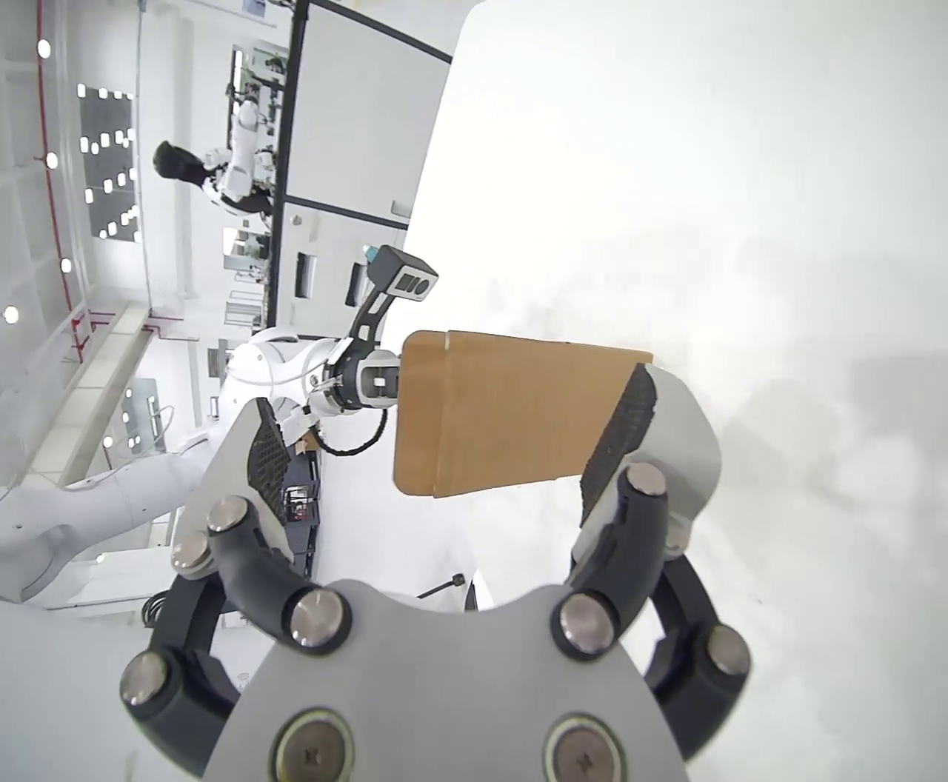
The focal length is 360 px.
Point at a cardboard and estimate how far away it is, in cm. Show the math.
Location: (492, 411)
Edge pixels: (518, 484), (527, 340)
Apparent span = sqrt((527 - 518)^2 + (484 - 340)^2) = 144 px
Actual span ≈ 7.5 cm
Distance = focal length * actual span / apparent span = 360 * 7.5 / 144 = 18.8 cm
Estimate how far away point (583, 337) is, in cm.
29.1
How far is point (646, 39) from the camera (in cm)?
23.9
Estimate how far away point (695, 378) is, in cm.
21.0
